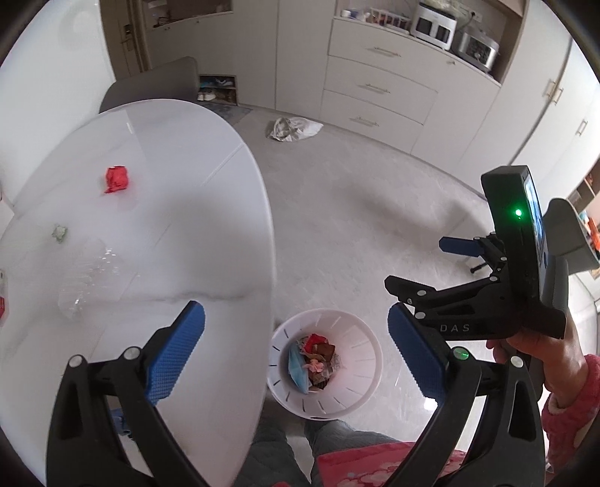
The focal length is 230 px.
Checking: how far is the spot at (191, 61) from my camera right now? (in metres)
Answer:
around 0.55 m
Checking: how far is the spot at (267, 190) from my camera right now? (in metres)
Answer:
around 1.35 m
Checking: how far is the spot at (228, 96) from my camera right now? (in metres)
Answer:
around 1.82 m
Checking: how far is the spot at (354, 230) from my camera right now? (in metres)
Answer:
around 1.25 m
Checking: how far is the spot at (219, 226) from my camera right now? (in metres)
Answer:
around 0.31 m
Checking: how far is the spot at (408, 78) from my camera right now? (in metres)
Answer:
around 1.11 m
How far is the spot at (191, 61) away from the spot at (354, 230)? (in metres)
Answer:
around 1.14 m
